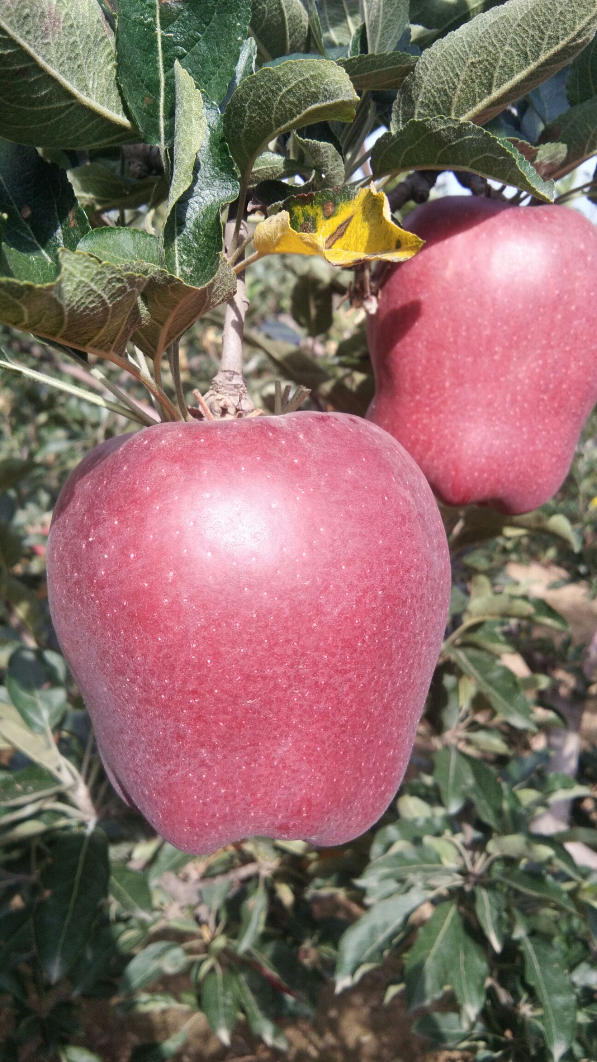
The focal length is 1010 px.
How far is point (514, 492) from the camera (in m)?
0.298
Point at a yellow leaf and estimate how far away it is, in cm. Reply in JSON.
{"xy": [336, 228], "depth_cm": 20.6}
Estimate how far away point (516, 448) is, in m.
0.287
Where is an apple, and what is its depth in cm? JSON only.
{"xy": [252, 619], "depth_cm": 21.2}
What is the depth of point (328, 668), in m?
0.219
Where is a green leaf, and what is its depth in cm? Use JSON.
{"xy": [202, 208], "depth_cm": 20.1}
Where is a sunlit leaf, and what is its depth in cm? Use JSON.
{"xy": [456, 154], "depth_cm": 22.2}
